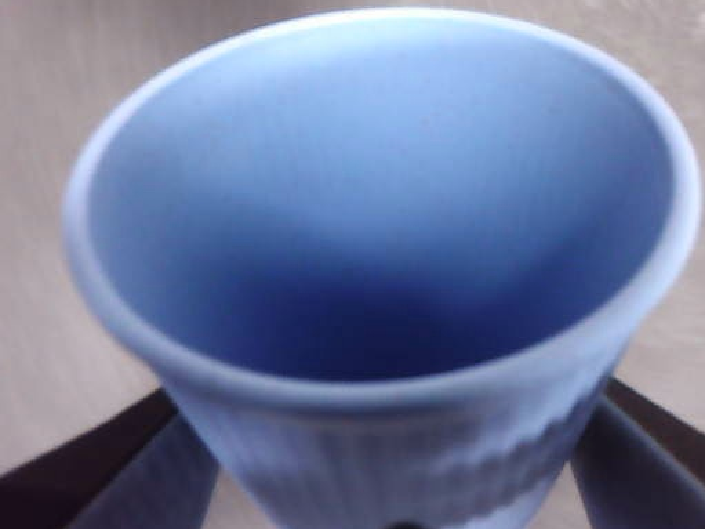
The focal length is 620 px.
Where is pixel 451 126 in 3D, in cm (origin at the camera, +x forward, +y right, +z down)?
(11.6, 1.9, -2.6)

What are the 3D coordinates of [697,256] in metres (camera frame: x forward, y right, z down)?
(0.295, 0.169, -0.004)

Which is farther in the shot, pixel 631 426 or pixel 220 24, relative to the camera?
pixel 220 24

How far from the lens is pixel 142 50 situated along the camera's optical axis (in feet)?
0.68

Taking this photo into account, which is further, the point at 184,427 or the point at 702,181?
the point at 702,181

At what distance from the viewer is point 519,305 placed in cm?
12.6

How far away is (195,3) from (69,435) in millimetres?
144

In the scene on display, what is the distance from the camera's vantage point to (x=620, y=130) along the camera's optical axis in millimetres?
91

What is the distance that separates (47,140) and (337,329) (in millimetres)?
109

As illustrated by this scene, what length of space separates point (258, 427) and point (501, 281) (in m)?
0.08

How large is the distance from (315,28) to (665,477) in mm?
90

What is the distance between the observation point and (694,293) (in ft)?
0.95

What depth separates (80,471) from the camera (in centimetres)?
8.5

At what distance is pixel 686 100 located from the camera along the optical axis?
1.033 ft

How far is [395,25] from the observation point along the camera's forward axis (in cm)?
10.7

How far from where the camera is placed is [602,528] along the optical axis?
0.11 meters

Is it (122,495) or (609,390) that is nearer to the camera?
(122,495)

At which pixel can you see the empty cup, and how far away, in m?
(388, 234), 0.133 m
